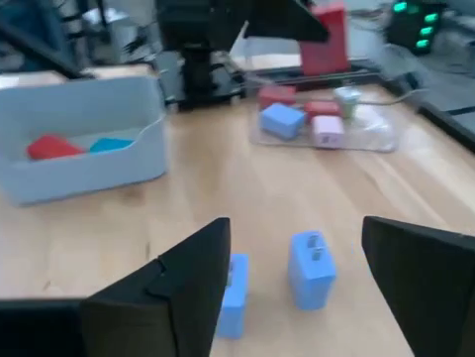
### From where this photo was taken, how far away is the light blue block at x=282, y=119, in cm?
The camera is 47.6 cm from the light blue block at x=282, y=119.

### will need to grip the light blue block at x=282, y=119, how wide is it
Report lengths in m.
Best guess: 0.065 m.

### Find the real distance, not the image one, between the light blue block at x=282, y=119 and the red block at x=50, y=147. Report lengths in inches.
Looks like 11.9 in.

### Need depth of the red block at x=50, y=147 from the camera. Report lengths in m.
Depth: 0.390 m.

